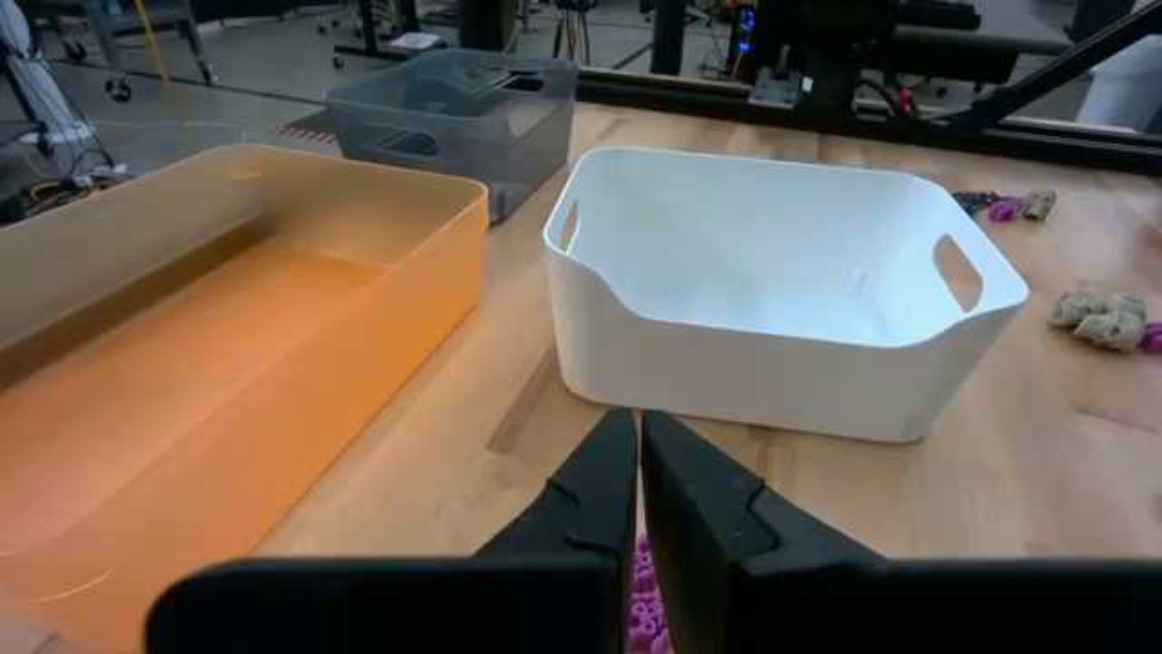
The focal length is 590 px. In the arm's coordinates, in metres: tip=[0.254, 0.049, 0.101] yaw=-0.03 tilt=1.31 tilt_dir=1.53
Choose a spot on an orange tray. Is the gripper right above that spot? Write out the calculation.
Orange tray: pixel (236, 297)
Going straight down, the gripper lands: below the image
Gap right in the image ≈ -0.212 m
Gap up in the image ≈ 0.215 m
Image right, in the arm's axes = (cos(yaw), sin(yaw)) = (cos(-0.03), sin(-0.03)) = (1.000, -0.030)
Image up, in the arm's axes = (-sin(yaw), cos(yaw)) = (0.030, 1.000)
Move = gap right × image right + gap up × image up = -0.212 × (1.000, -0.030) + 0.215 × (0.030, 1.000) = (-0.206, 0.221) m
Goal = tip + move = (0.254, 0.049) + (-0.206, 0.221) = (0.048, 0.270) m
Distance to move = √((-0.206)² + 0.221²) = 0.302 m
Lined up (within 0.02 m)? 0.302 ≥ 0.02, so no
